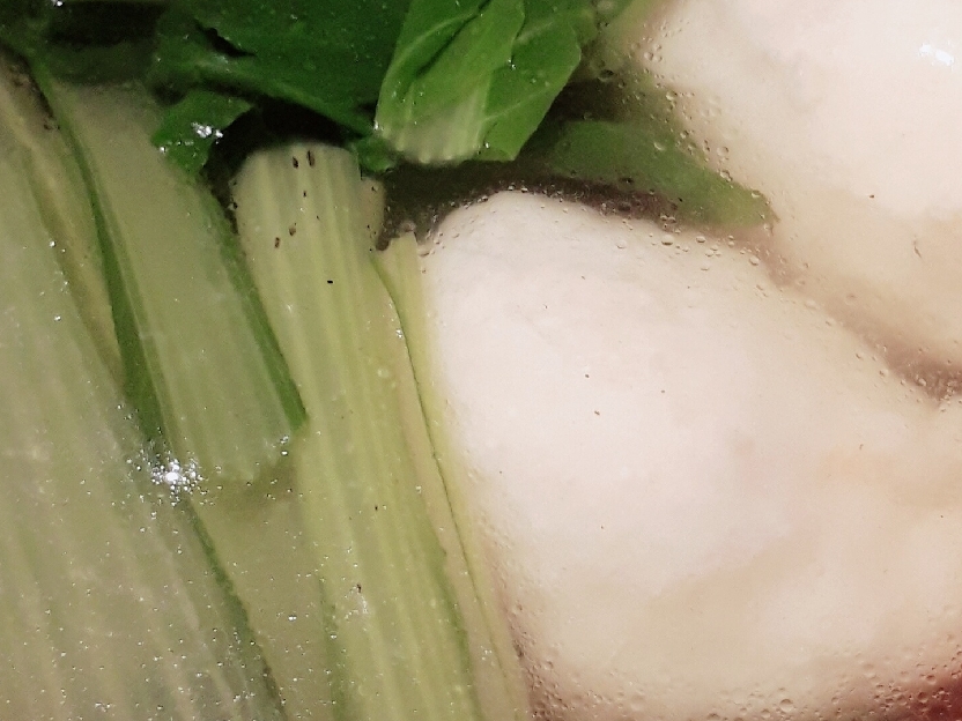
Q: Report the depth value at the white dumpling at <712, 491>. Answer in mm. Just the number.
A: 197
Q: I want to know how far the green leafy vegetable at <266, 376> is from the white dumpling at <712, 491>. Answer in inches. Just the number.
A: 1.3
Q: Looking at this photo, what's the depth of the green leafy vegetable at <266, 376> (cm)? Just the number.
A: 20.8
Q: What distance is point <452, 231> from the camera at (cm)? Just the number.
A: 21.2
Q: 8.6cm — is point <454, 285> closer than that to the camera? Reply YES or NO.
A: NO
